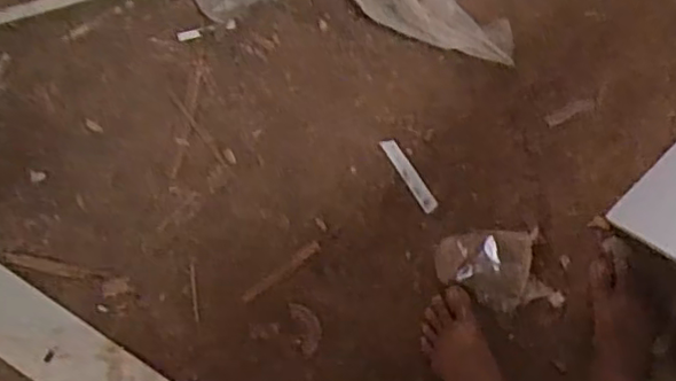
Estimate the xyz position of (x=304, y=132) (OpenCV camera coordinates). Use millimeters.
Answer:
(-52, -92, 1154)

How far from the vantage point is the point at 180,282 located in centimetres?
119.9

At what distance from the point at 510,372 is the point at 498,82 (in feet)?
1.424

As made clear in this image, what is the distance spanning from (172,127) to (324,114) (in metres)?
0.246

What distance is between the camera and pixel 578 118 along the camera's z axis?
1064 millimetres

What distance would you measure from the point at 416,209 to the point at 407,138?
11.0 cm

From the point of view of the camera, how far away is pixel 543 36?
42.27 inches

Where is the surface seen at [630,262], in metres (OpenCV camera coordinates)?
(0.432, 0.106, 1.039)

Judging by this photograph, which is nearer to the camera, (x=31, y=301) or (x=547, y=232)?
(x=547, y=232)

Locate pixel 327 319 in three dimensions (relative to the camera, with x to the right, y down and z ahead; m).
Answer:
(-0.016, 0.203, 1.155)

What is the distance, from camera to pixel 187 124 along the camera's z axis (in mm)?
1182

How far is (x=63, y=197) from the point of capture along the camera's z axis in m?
1.220

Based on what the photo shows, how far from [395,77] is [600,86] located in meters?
0.312

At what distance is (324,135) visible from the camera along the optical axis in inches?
45.11

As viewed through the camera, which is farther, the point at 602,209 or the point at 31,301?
the point at 31,301

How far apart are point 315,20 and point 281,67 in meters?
0.092

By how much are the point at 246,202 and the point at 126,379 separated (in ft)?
1.118

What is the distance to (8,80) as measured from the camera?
1.221m

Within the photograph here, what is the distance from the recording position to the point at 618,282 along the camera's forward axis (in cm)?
103.9

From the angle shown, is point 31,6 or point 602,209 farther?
point 31,6

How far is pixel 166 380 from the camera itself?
47.54 inches
